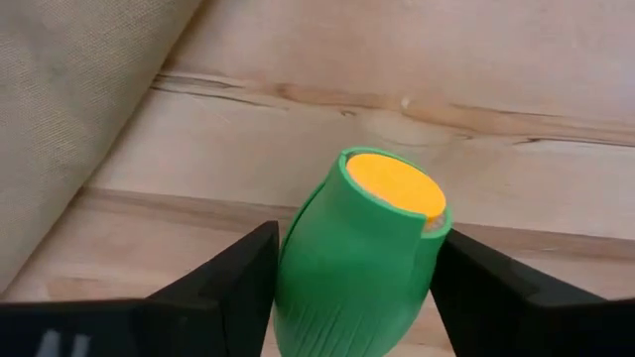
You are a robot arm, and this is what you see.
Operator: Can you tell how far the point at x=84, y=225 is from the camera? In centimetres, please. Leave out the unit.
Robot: 12.0
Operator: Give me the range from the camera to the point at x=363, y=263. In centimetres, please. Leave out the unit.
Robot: 7.6
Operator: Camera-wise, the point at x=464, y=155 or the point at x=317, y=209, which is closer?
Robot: point at x=317, y=209
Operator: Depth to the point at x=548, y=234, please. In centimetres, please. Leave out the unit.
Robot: 13.0
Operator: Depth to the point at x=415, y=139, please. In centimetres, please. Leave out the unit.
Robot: 11.0
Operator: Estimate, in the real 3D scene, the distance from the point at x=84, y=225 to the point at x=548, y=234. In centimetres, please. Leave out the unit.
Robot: 18.2
